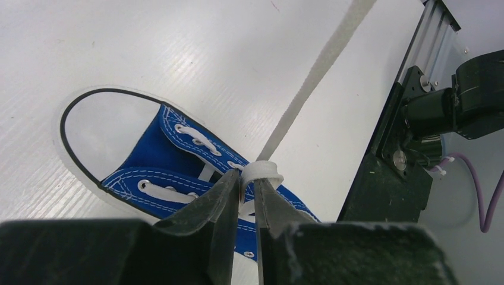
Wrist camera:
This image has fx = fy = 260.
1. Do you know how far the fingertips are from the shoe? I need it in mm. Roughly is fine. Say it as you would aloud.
seventy-four millimetres
